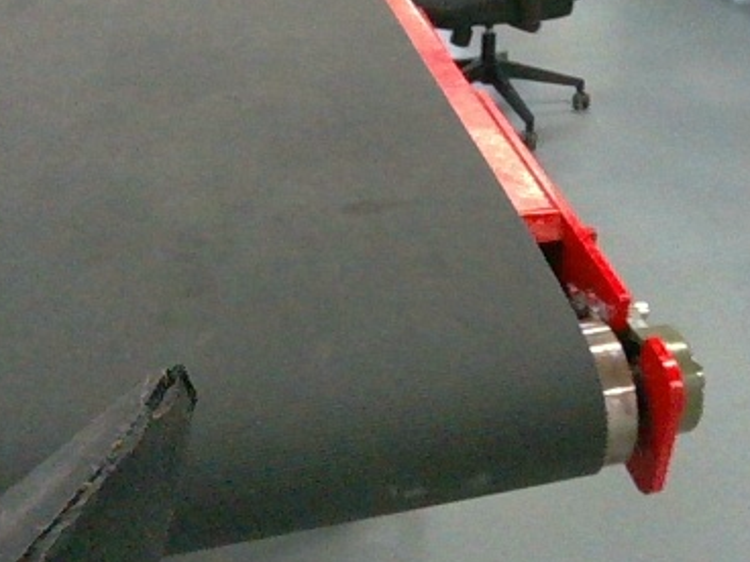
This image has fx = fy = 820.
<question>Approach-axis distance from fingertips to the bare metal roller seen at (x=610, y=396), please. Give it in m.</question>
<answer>0.262 meters ahead.</answer>
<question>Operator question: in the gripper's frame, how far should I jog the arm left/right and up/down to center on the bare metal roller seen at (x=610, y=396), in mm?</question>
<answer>Move the gripper 77 millimeters to the right and 237 millimeters down.</answer>
